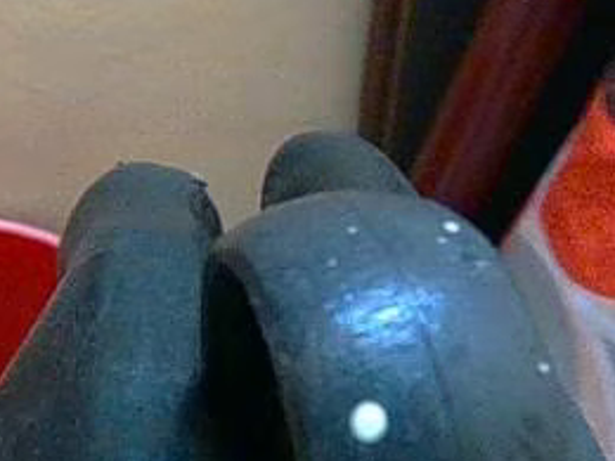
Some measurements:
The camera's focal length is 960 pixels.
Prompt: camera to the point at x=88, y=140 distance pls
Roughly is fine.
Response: Estimated at 64 centimetres.

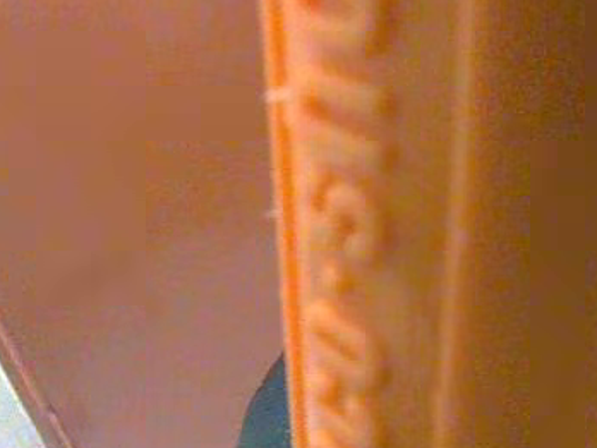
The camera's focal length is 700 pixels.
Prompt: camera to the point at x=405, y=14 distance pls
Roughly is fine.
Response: Estimated at 5 centimetres.

